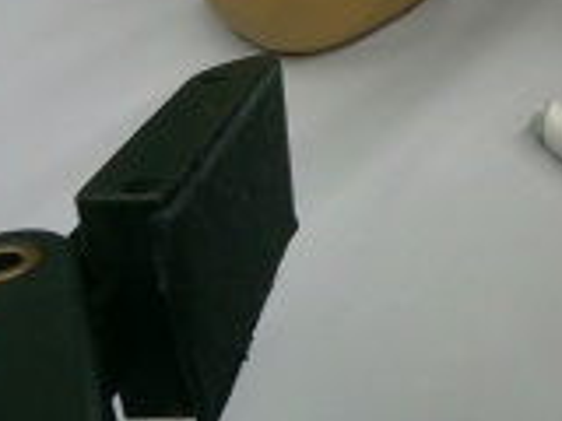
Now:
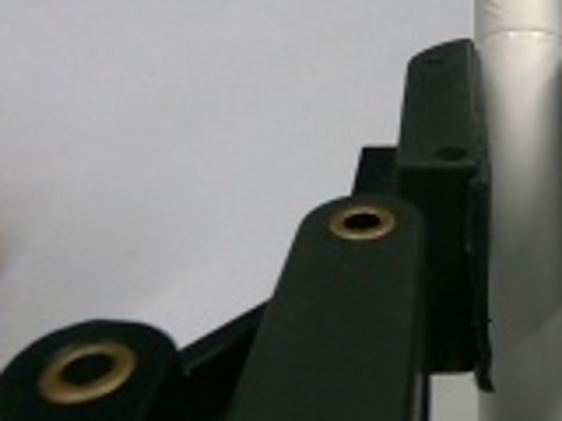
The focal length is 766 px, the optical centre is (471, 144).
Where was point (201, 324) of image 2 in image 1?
out of view
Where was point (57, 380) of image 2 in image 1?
on the gripper
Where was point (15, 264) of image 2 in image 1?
out of view
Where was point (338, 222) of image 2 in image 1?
on the gripper
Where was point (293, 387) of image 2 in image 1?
on the gripper
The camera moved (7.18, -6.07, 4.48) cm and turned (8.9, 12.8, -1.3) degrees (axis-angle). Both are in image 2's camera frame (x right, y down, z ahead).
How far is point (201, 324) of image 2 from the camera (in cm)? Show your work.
Same point in image 1: out of view, so can't triangulate
Estimated depth ≈ 22.3 cm
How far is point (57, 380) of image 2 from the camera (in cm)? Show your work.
Same point in image 1: it moves with the camera, so can't triangulate
Estimated depth ≈ 6.0 cm
